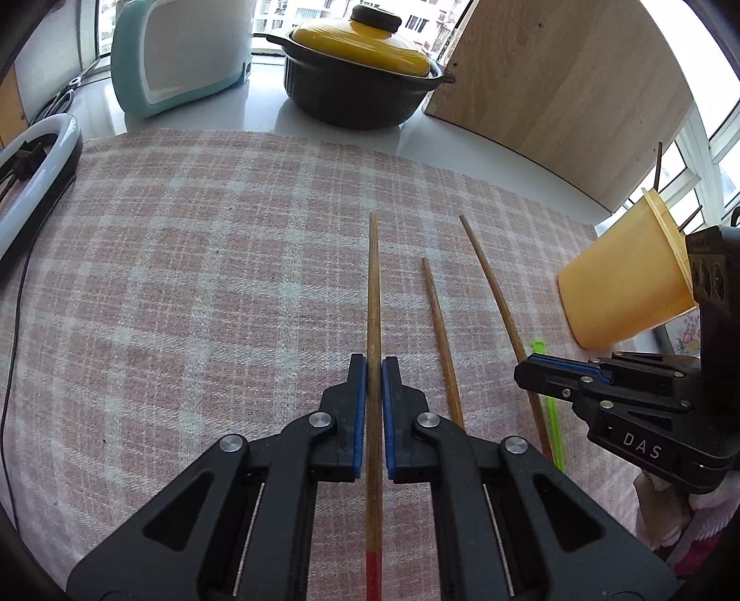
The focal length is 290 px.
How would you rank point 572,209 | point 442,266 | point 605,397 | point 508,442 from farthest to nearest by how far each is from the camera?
point 572,209 → point 442,266 → point 605,397 → point 508,442

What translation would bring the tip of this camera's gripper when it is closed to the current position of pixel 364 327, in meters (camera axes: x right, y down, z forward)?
(-0.004, -0.015, 0.031)

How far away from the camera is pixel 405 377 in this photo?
156 millimetres

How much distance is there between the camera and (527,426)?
0.543 feet

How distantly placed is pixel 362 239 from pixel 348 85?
0.140m

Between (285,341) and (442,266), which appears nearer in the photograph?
(285,341)

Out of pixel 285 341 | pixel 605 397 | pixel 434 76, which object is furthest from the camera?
pixel 434 76

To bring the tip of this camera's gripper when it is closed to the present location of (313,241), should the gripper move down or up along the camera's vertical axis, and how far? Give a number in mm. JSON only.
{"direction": "up", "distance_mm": 67}

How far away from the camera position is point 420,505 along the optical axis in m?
0.124

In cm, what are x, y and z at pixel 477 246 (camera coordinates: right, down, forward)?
(8.8, -3.9, 22.2)

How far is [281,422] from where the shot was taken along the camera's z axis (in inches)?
4.93

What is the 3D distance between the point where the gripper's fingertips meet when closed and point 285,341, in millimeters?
48

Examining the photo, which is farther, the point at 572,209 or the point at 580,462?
the point at 572,209

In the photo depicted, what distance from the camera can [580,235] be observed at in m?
0.324

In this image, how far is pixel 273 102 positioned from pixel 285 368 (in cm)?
26.6

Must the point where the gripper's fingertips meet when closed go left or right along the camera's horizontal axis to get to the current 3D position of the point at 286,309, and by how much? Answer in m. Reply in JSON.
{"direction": "left", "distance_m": 0.046}

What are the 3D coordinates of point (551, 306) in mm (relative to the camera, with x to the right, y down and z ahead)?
(170, 13, 229)

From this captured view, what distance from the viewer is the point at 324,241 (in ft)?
0.587

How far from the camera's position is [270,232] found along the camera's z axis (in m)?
0.169

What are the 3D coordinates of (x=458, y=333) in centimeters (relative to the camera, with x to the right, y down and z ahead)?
(5.8, 2.7, 18.1)

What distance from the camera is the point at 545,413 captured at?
0.576ft

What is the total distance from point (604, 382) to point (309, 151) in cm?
26.1

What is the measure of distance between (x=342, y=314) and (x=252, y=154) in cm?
15.0

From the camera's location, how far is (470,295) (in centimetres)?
19.9

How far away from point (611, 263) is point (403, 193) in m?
0.194

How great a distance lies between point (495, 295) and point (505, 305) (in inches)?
0.44

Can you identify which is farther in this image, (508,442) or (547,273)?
(547,273)
